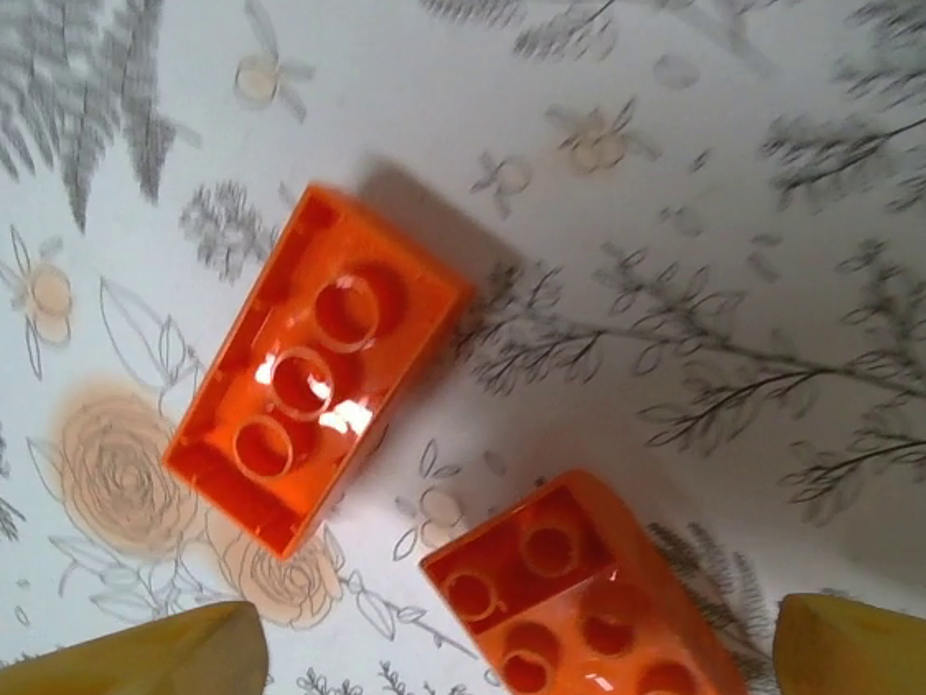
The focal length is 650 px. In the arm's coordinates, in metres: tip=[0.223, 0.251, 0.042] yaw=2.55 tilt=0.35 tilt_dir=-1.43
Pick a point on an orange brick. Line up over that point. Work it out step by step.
Orange brick: pixel (351, 308)
Going straight down, the gripper lands at: (537, 588)
Error right in the image ≈ -0.034 m
Error up in the image ≈ 0.045 m
Image right, in the arm's axes = (cos(yaw), sin(yaw)) = (cos(2.55), sin(2.55)) = (-0.830, 0.558)
Image up, in the arm's axes = (-sin(yaw), cos(yaw)) = (-0.558, -0.830)
Move = error right × image right + error up × image up = -0.034 × (-0.830, 0.558) + 0.045 × (-0.558, -0.830) = (0.003, -0.056) m
New position = tip + move = (0.223, 0.251) + (0.003, -0.056) = (0.226, 0.195) m
Distance to move = √(0.003² + (-0.056)²) = 0.056 m
Already lined up (within 0.02 m)? 0.056 ≥ 0.02, so no
